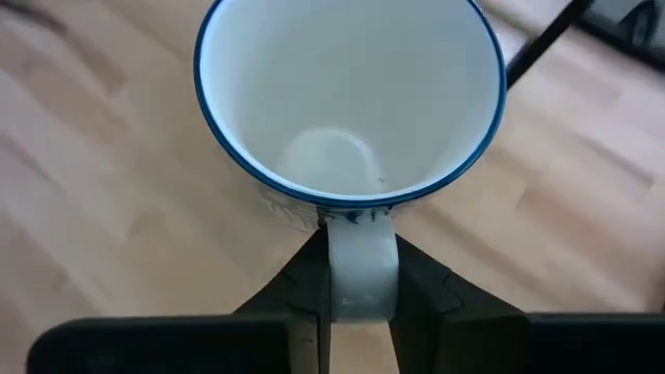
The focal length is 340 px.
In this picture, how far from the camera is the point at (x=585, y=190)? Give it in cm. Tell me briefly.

It's 35.1 centimetres away.

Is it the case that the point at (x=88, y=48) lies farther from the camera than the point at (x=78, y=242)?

Yes

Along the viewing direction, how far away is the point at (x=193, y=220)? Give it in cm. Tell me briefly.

The camera is 31.9 centimetres from the point at (x=193, y=220).

